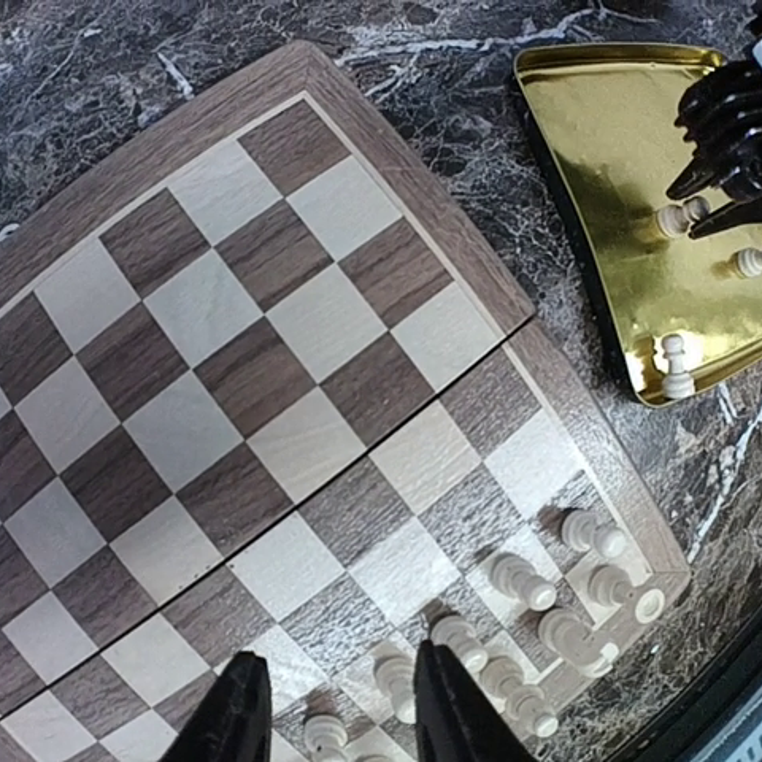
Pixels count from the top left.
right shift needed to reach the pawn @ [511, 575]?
yep
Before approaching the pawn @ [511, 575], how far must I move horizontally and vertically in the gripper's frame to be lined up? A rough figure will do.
The alignment correction needed for the pawn @ [511, 575] in gripper coordinates is 6 cm to the right and 5 cm down.
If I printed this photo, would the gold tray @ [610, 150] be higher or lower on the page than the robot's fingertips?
In the photo, the gold tray @ [610, 150] appears higher than the robot's fingertips.
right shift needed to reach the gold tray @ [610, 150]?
yep
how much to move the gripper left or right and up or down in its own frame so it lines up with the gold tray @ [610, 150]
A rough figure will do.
Go 13 cm to the right and 10 cm up.
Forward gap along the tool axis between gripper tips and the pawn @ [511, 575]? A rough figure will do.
7 cm more.
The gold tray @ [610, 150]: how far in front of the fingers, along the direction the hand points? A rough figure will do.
Estimated 19 cm.
